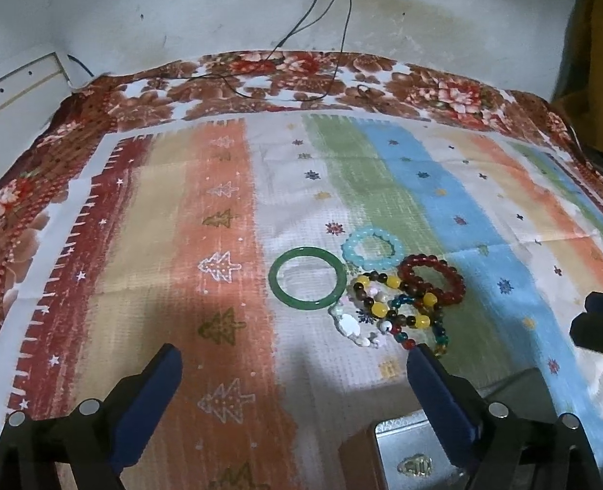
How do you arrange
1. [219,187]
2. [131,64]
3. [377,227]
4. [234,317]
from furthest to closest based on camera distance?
[131,64] > [219,187] > [377,227] > [234,317]

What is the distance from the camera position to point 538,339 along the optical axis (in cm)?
23.9

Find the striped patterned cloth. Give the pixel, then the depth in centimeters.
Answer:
(222, 335), 23.3 centimeters

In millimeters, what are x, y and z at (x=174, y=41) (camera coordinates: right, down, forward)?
(-416, -698, 752)

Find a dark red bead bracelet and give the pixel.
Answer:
(432, 278)

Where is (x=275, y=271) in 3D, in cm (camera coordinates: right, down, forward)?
(-2.5, 2.6, 28.9)

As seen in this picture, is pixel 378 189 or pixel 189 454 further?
pixel 378 189

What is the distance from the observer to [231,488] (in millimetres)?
140

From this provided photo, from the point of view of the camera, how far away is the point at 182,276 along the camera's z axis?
0.904 feet

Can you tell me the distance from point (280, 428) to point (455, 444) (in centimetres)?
14.9

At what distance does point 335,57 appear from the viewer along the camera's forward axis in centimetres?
83.1

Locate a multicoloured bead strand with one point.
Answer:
(424, 331)

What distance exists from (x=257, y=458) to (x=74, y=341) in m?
0.199

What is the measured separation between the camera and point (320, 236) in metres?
0.330

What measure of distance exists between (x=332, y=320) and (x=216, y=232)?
163mm

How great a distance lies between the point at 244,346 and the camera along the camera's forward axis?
0.747 ft

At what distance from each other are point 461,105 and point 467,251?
726 millimetres

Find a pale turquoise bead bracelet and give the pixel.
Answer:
(373,249)

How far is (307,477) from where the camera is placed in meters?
0.153

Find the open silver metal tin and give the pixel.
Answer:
[414, 489]

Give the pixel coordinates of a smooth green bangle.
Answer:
(307, 285)

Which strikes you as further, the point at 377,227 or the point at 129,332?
the point at 377,227

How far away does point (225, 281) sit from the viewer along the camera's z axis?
27.5cm
